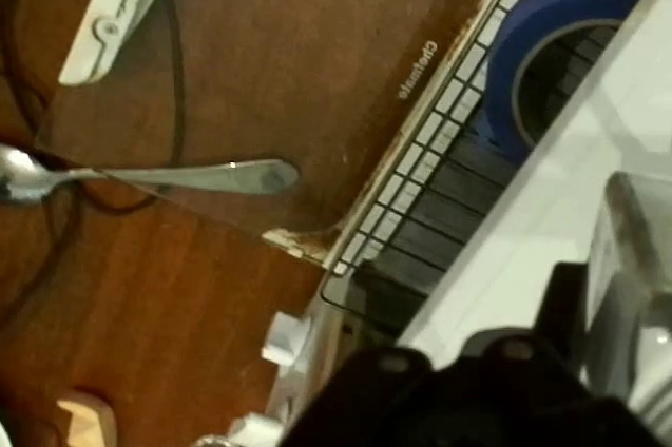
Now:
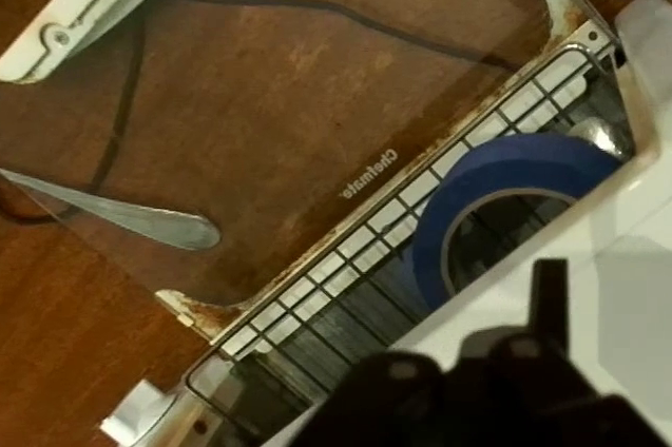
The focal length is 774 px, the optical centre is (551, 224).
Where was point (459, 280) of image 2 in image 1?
[535, 130]
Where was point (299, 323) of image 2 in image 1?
[399, 216]
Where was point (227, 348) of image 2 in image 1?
[343, 261]
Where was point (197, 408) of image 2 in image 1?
[338, 315]
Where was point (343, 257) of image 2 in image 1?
[421, 145]
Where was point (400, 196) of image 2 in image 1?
[456, 75]
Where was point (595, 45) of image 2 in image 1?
out of view
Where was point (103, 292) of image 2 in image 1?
[213, 254]
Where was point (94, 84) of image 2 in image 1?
[145, 67]
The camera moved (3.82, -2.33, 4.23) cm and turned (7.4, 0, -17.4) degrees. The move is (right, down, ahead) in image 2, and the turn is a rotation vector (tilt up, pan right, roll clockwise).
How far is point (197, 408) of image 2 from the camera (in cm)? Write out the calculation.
In image 1: (338, 315)
Lens distortion: small
Without the rotation = (338, 315) rotated by (-7.4, 0, 17.4) degrees = (301, 347)
Shift in x = 301 - 197 = 104 px
Pixels from centre = 301 - 551 = -250 px
Depth = (focal length * move right - pixels from centre * move ahead) / shift = (774 * 3.82 - (-250) * 4.23) / 104 = (2956.68 - (-1057.5)) / 104 = 4014.18 / 104 = 38.6 cm
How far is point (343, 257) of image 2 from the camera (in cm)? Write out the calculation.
In image 1: (421, 145)
Lens distortion: small
Without the rotation = (421, 145) rotated by (-7.4, 0, 17.4) degrees = (436, 209)
Shift in x = 436 - 343 = 93 px
Pixels from centre = 436 - 551 = -115 px
Depth = (focal length * move right - pixels from centre * move ahead) / shift = (774 * 3.82 - (-115) * 4.23) / 93 = (2956.68 - (-486.45)) / 93 = 3443.13 / 93 = 37.0 cm
